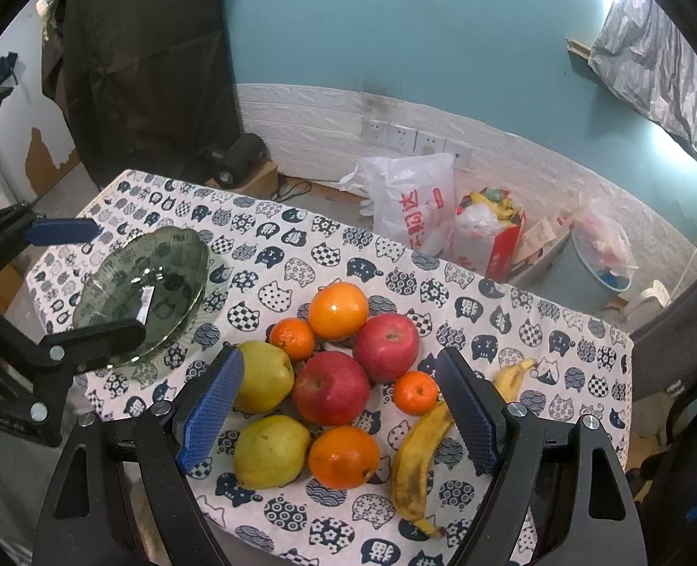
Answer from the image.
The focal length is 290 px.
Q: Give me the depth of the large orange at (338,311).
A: 288 mm
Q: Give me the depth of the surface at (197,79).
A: 654 mm
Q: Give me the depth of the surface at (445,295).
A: 358 mm
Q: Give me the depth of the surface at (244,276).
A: 359 mm
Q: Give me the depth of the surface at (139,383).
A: 271 mm
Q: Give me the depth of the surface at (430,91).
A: 622 mm
